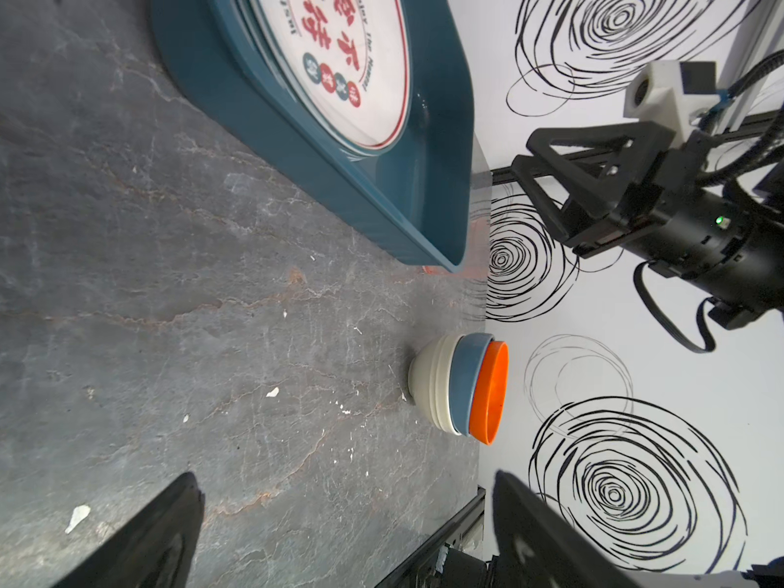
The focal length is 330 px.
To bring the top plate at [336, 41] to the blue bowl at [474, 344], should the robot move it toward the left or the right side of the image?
right
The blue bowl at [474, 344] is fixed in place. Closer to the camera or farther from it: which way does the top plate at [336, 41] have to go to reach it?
farther
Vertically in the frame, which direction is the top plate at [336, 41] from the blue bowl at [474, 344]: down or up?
up
